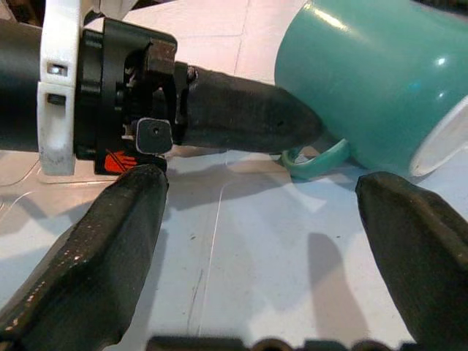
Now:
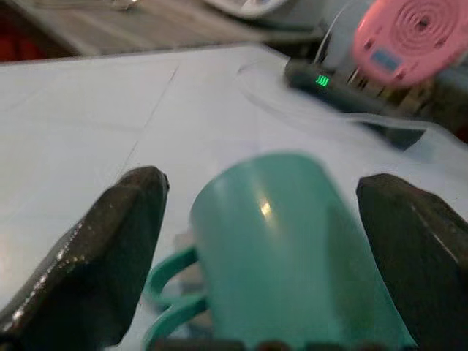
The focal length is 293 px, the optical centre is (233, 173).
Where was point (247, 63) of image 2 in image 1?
out of view
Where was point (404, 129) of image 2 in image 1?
out of view
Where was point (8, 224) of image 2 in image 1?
hidden
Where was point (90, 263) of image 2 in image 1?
on the gripper
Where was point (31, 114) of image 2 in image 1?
hidden
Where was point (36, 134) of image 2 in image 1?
hidden
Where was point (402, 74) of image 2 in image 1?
out of view
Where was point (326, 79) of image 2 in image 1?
out of view
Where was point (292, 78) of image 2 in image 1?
out of view
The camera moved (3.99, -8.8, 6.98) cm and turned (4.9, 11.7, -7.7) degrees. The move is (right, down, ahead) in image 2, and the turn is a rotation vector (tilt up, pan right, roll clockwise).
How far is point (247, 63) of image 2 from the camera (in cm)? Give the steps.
Same point in image 1: out of view, so can't triangulate
Depth ≈ 47.2 cm
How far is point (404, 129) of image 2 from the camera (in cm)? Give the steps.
Same point in image 1: out of view, so can't triangulate
Depth ≈ 33.5 cm
